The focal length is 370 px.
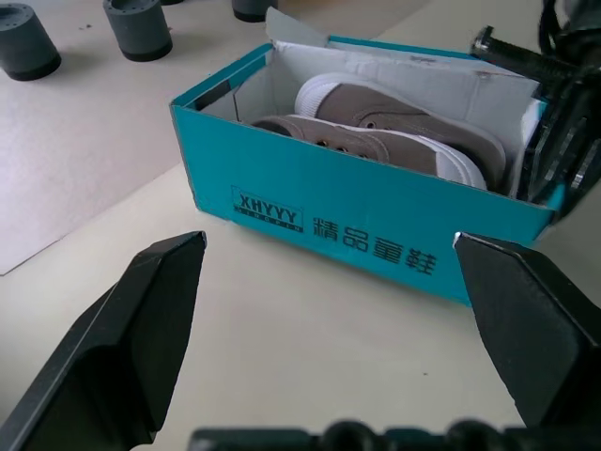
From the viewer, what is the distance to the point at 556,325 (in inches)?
2.50

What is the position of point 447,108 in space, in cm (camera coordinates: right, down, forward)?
(11.1, -9.2, 27.9)

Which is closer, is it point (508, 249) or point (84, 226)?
point (508, 249)

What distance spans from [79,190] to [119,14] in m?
0.21

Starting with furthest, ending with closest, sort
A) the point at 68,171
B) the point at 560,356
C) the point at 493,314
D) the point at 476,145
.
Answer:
1. the point at 68,171
2. the point at 476,145
3. the point at 493,314
4. the point at 560,356

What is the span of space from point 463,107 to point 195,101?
193 millimetres

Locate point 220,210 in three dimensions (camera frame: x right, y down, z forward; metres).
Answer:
(-0.059, -0.013, 0.270)

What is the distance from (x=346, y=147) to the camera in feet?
0.78

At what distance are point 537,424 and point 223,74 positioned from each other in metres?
0.26

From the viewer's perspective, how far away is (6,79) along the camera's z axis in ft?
1.42

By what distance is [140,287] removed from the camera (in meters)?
0.07

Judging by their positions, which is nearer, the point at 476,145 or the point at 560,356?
the point at 560,356

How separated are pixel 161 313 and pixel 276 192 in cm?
16.7

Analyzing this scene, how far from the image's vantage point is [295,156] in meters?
0.21

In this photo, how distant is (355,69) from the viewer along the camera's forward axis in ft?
0.94

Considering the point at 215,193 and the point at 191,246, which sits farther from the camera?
the point at 215,193

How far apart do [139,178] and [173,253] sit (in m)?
0.29

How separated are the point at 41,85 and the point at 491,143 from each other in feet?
1.58

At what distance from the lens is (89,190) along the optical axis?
33.1 centimetres

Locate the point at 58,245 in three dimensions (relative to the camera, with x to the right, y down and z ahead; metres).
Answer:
(-0.197, 0.013, 0.296)

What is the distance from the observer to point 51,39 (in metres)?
0.48

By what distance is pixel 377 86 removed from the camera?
0.917ft

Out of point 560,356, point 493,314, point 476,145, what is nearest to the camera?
point 560,356
